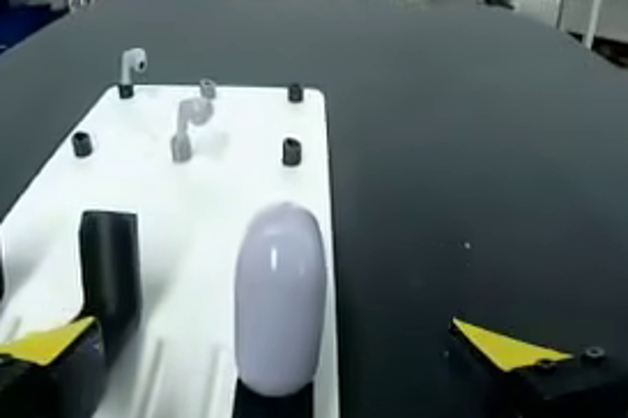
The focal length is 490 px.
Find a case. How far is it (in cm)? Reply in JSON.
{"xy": [284, 290], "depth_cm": 11.5}
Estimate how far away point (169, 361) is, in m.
0.152
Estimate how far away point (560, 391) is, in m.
0.066
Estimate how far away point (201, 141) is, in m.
0.283
